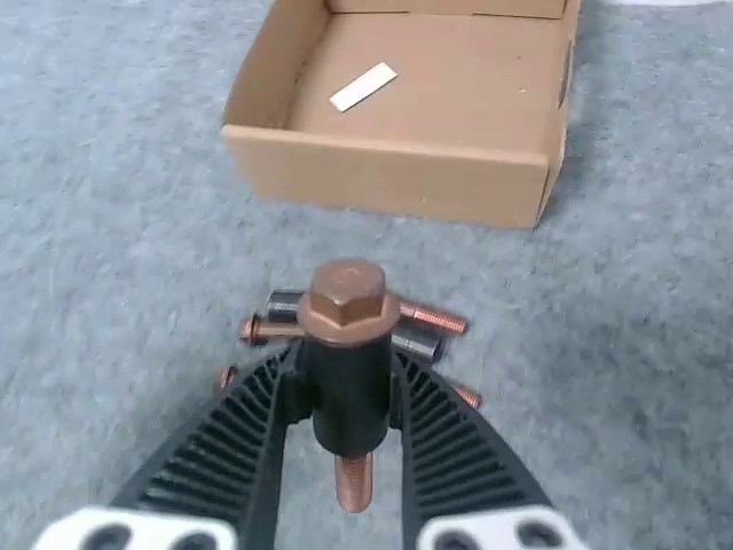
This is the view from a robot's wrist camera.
How far does the camera sit from the spot at x=77, y=206? (in inches)
Answer: The spot at x=77, y=206 sits 14.9 in from the camera.
What's the range from the camera to the spot at x=627, y=209? (in inches)
Answer: The image puts the spot at x=627, y=209 at a depth of 12.2 in.
What depth would a depth sensor at the camera report for the spot at x=607, y=430? (in inches)
Answer: The distance between the lens and the spot at x=607, y=430 is 10.3 in.
Check if the spot at x=483, y=314 is closer to camera than the spot at x=490, y=135. (yes/no)
Answer: Yes.
Report the depth value at the spot at x=691, y=479. (in inches)
Answer: The camera sees the spot at x=691, y=479 at a depth of 9.7 in.
What's the camera's distance to the spot at x=668, y=81? (in inches)
Answer: The distance from the camera to the spot at x=668, y=81 is 13.6 in.
If you measured straight from the spot at x=607, y=430 to the spot at x=483, y=314 with a ruler, what would you get? (in inches)
Answer: Straight-line distance, the spot at x=607, y=430 to the spot at x=483, y=314: 3.4 in.
